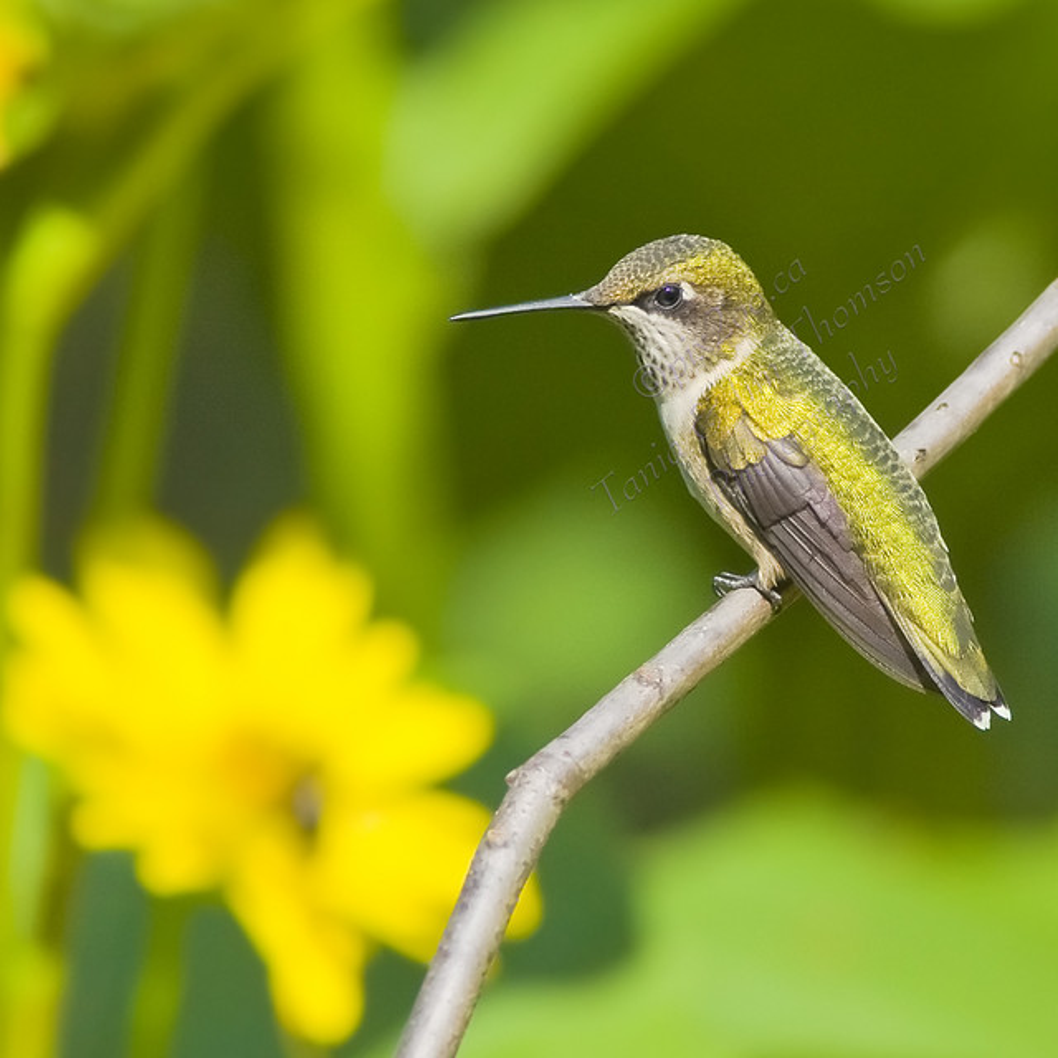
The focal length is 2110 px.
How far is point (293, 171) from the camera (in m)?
0.364
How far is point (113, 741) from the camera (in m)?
0.336
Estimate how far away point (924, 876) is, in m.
0.358
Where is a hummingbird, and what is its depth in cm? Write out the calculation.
Pixel: (789, 463)
Endpoints: (625, 260), (1002, 716)
Size in pixels = sqrt((1002 - 625)^2 + (716 - 260)^2) = 592 px
Physical size: about 7.0 cm
Depth = focal length * physical size / size in pixels = 2110 * 7.0 / 592 = 24.9 cm
